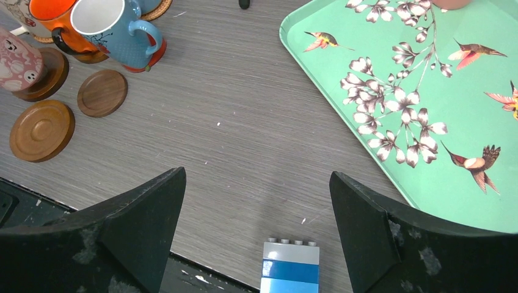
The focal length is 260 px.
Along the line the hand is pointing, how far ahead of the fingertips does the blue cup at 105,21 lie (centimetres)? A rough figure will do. About 30 centimetres, forward only.
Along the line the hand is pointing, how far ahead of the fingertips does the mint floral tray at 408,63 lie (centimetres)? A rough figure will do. About 25 centimetres, forward only.
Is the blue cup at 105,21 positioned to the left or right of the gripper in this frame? Left!
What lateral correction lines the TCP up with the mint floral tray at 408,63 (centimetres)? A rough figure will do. From here, 22 centimetres right.
